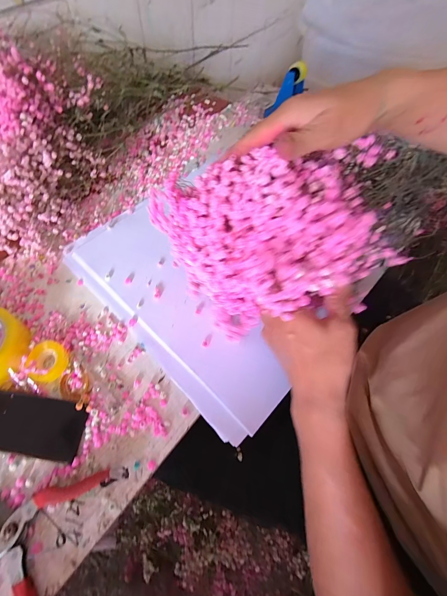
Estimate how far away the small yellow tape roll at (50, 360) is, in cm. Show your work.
Endpoints: (25, 361), (70, 361)
Actual size ≈ 6.7 cm
Size in pixels = 70 − 25 = 45 px
Focal length ≈ 280 px
Distance = focal length × actual size / size in pixels = 280 × 6.7 / 45 = 41.7 cm
